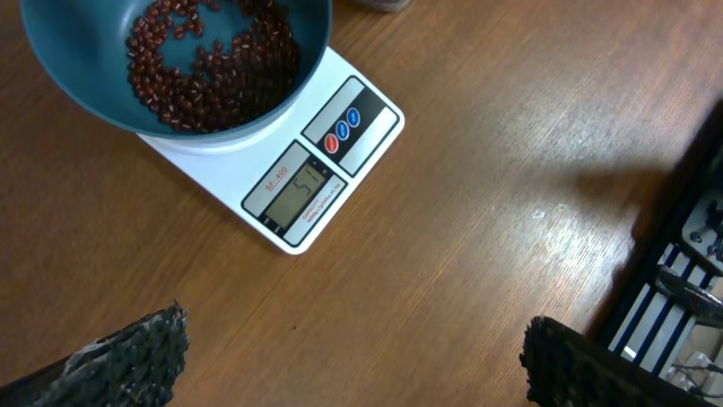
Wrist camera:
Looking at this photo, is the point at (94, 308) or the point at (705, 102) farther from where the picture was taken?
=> point at (705, 102)
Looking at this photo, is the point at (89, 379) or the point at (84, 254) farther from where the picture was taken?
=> point at (84, 254)
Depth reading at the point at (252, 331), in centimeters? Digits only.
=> 29.1
